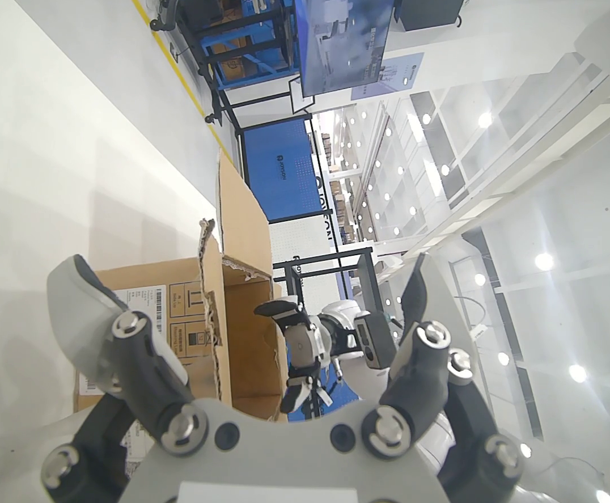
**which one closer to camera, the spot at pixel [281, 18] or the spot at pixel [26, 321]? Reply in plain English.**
The spot at pixel [26, 321], I think.

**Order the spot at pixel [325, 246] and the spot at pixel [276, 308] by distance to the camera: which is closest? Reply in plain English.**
The spot at pixel [276, 308], by the look of it.

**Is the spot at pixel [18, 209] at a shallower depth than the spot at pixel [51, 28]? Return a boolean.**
true

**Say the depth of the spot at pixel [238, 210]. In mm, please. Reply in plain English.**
About 337 mm from the camera.

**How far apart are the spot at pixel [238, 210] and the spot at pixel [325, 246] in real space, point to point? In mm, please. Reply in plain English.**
Roughly 3162 mm.

